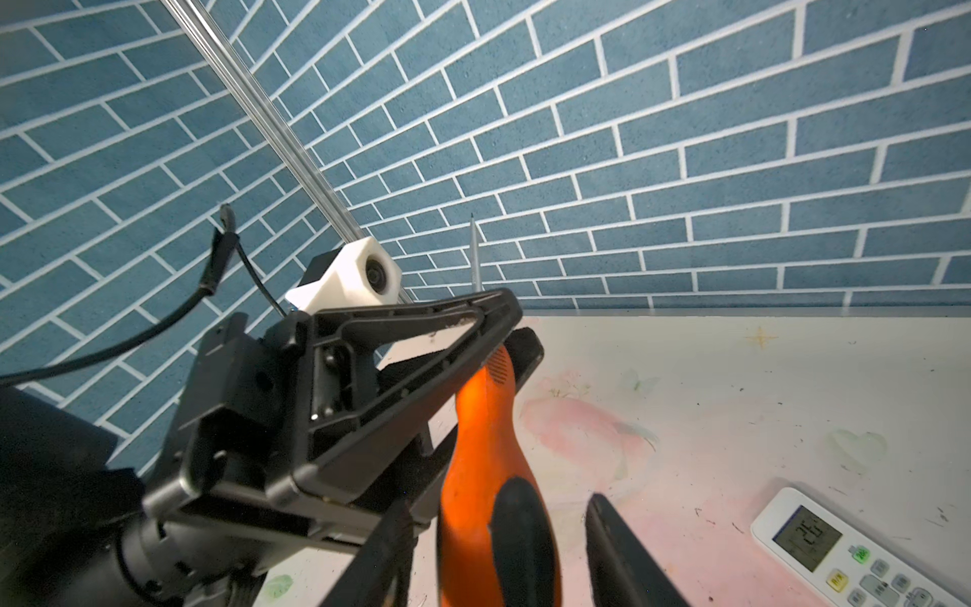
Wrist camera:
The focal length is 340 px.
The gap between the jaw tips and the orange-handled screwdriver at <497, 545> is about 0.017 m.
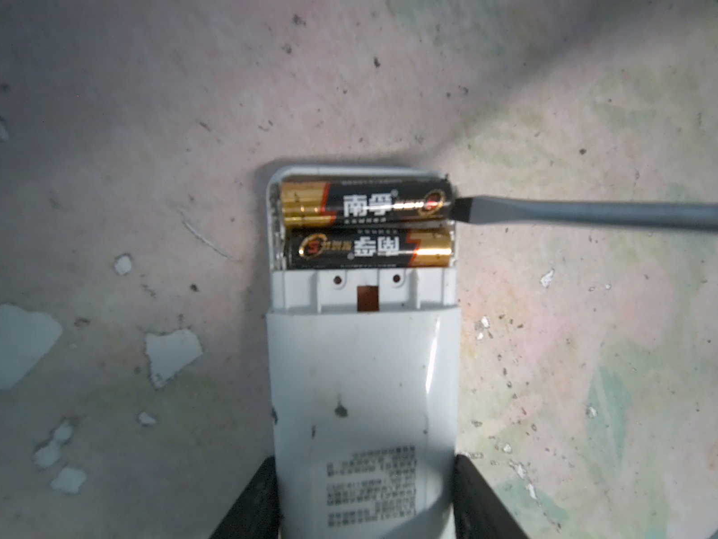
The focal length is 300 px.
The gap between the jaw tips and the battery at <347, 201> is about 0.075 m.
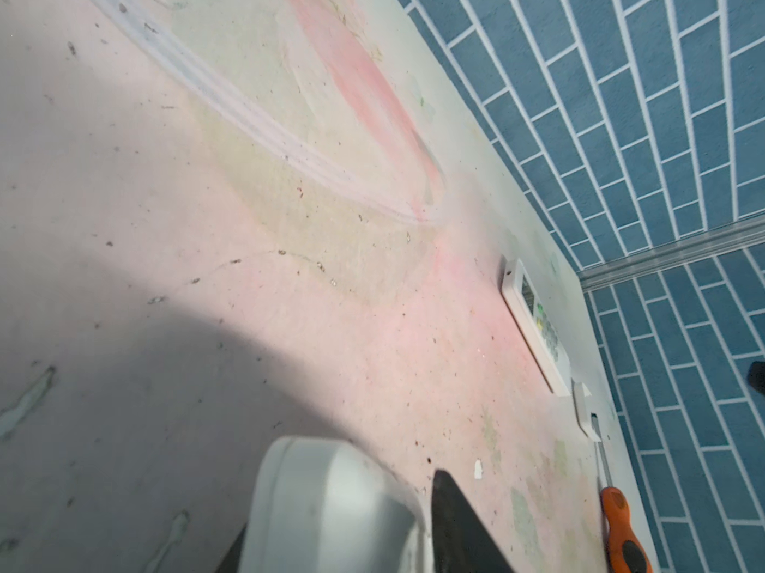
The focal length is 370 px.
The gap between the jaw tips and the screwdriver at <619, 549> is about 0.398 m.
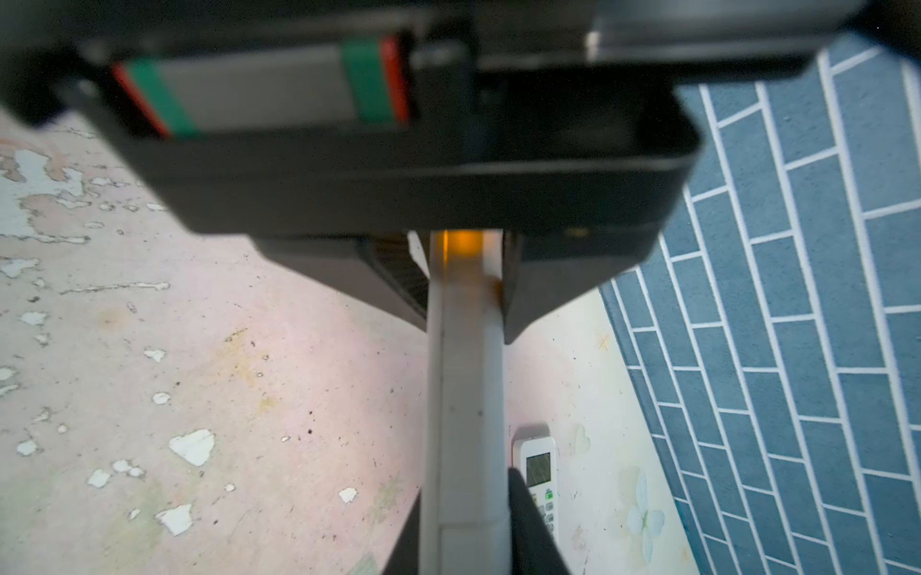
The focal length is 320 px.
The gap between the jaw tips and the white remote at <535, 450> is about 0.269 m.
